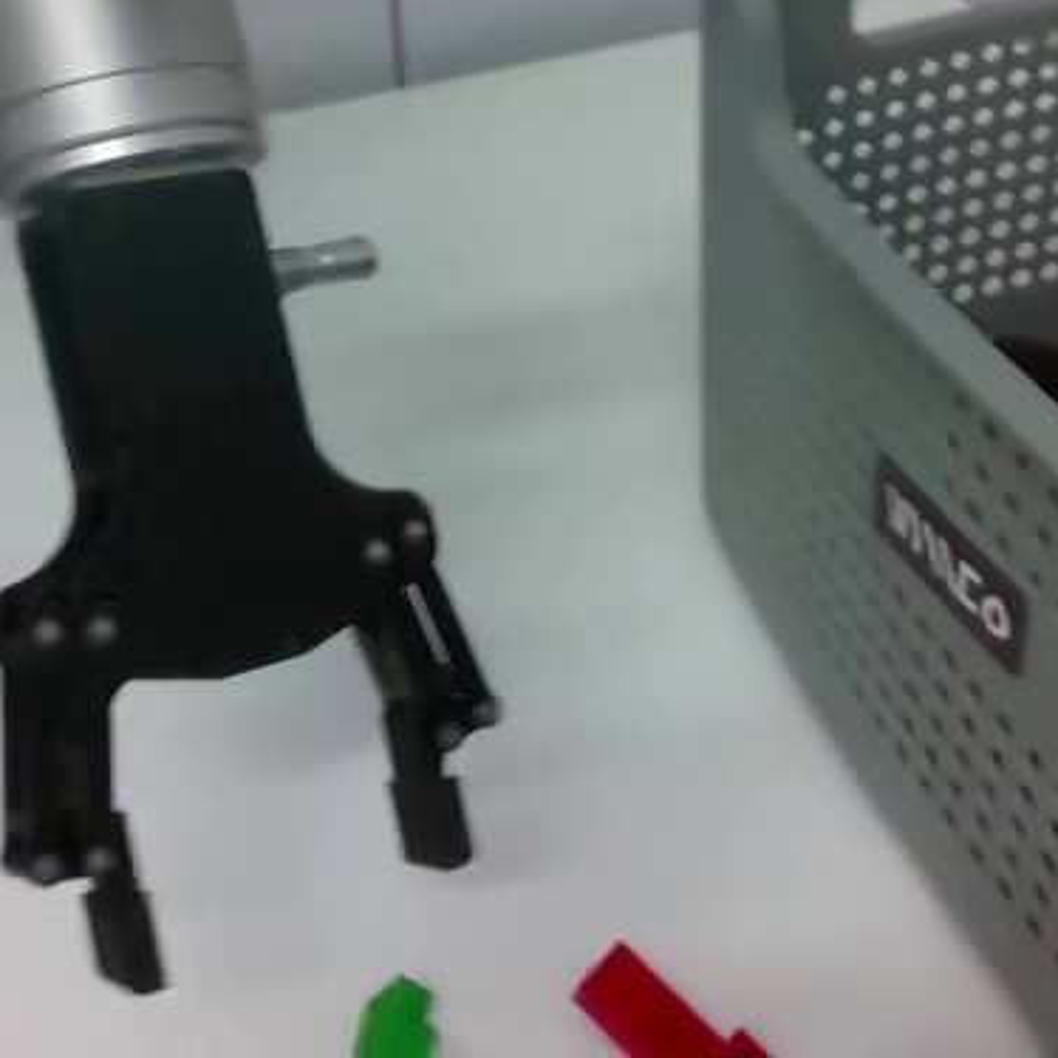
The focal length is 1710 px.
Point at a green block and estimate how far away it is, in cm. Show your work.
Pixel: (397, 1014)
Endpoints: (360, 1016), (431, 1016)
Apparent size = 431 - 360 = 71 px
True size: about 1.7 cm
Depth = focal length * true size / apparent size = 1710 * 1.7 / 71 = 40.9 cm
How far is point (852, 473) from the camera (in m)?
0.399
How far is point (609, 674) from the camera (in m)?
0.482
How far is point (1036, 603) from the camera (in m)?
0.332
